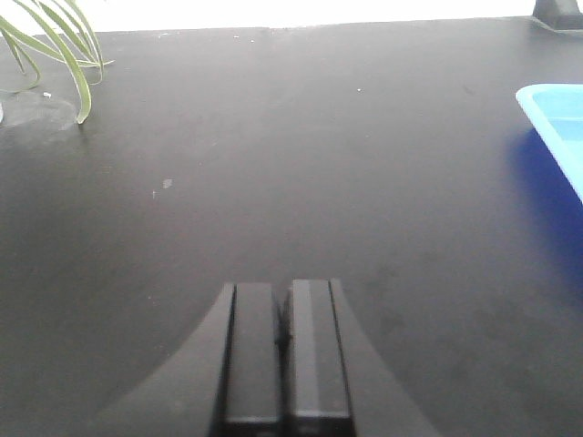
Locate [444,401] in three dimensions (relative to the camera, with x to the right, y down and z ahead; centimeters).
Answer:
(8.2, 10.3, 22.9)

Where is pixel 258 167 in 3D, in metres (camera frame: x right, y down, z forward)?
(-0.022, -0.029, 0.414)

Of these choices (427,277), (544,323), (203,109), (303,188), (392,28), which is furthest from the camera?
(392,28)

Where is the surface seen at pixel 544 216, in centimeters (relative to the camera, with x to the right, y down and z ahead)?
(19.5, 1.3, 33.7)

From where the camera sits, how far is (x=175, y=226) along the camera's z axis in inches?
13.80

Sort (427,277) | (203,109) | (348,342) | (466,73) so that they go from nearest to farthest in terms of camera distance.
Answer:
1. (348,342)
2. (427,277)
3. (203,109)
4. (466,73)

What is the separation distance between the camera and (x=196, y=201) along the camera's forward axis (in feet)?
1.231

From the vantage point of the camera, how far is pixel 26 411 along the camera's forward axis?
235 millimetres

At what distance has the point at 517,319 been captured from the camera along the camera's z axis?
266mm

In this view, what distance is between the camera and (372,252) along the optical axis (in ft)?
1.042

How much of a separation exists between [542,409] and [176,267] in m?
0.229

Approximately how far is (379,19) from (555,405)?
708mm

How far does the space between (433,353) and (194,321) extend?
14.0 centimetres

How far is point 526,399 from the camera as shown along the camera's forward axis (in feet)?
0.744

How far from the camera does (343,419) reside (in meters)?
0.072

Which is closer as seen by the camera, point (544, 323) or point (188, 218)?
point (544, 323)

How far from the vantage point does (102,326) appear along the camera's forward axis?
0.278m

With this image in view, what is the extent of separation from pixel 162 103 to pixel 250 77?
12.2 centimetres

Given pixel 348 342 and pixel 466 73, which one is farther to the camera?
pixel 466 73

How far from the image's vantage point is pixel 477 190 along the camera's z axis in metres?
0.367

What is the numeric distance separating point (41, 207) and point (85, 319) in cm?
14.4

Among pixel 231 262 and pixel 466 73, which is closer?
pixel 231 262

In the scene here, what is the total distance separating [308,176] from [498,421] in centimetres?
23.4
